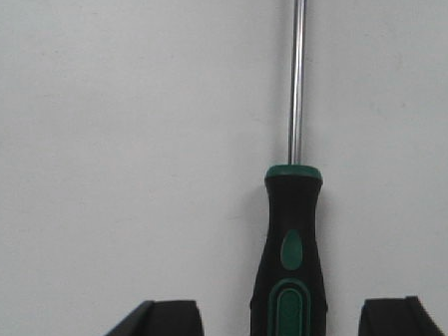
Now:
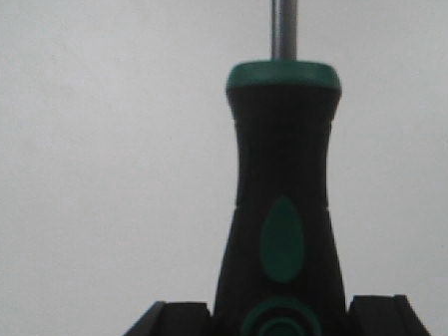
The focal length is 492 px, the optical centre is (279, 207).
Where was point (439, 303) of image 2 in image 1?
out of view
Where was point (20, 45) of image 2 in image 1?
out of view
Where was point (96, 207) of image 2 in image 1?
[74, 146]
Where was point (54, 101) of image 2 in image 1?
[26, 8]
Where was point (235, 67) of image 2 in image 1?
moved
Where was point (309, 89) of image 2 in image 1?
moved
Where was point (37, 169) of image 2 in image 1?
[1, 94]
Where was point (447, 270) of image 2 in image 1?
out of view
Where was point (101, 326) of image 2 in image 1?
[75, 297]
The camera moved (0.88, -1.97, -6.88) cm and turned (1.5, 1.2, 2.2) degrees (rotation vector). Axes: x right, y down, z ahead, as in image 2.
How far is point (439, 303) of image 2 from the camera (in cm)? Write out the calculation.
Same point in image 1: out of view, so can't triangulate
Depth by eye ≈ 30.5 cm
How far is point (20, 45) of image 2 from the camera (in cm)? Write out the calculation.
Same point in image 1: out of view, so can't triangulate
Depth by eye ≈ 31.9 cm
